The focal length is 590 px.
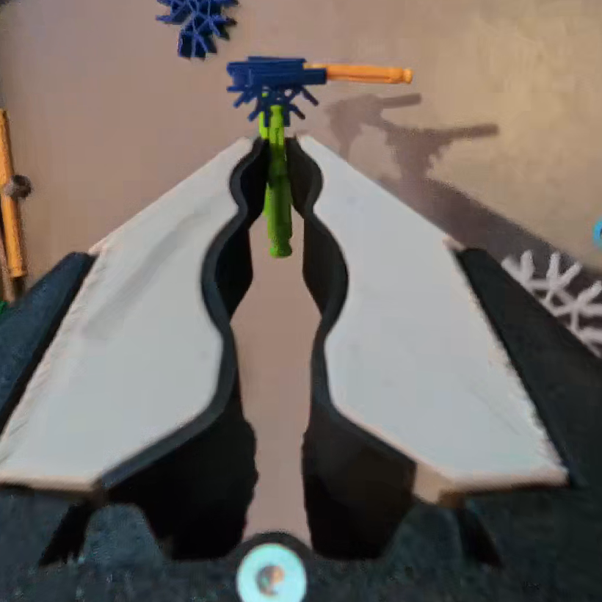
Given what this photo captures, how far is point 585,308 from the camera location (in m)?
0.176

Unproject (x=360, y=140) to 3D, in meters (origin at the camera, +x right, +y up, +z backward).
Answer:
(0.021, 0.058, -0.203)

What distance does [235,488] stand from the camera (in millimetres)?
258

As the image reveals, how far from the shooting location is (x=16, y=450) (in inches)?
2.71

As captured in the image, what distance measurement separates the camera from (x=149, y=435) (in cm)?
7.0

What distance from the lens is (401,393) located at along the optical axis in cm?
7.6

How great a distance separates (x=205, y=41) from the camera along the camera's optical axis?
0.719 feet

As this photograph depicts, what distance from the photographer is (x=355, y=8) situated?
19.4cm

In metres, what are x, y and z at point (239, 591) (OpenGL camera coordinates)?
(-0.005, -0.024, -0.056)

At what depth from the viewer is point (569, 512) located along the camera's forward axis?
2.60 inches

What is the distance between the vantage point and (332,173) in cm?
11.3
